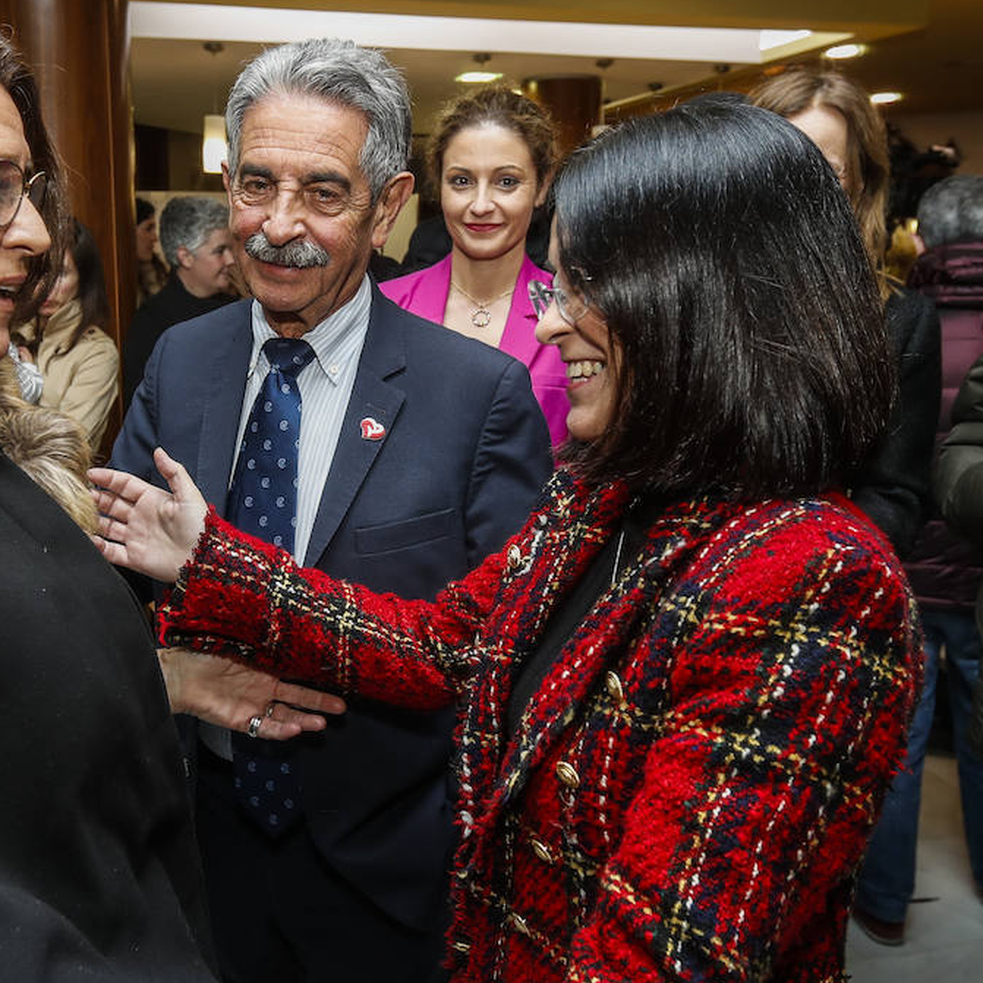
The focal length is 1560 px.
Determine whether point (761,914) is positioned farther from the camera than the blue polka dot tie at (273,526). No.
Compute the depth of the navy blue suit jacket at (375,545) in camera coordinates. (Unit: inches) Roughly 61.7 inches.
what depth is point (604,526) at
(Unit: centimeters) Roughly 122.3 centimeters.
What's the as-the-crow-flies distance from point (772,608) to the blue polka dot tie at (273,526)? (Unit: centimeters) Roughly 68.9 centimeters.
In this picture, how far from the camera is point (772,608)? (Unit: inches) Roughly 39.9 inches.
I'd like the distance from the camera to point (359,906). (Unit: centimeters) Roughly 160.5 centimeters.
